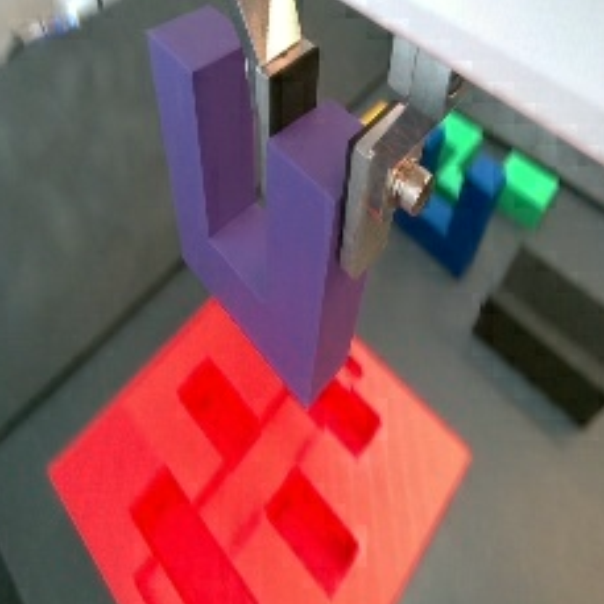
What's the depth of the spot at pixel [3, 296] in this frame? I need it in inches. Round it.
14 in.
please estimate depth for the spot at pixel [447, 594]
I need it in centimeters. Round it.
32 cm.
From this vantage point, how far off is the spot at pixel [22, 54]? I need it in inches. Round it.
14 in.
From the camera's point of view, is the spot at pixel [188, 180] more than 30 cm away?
No.
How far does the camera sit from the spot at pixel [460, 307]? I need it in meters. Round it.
0.45 m.
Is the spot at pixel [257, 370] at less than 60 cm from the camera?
Yes.
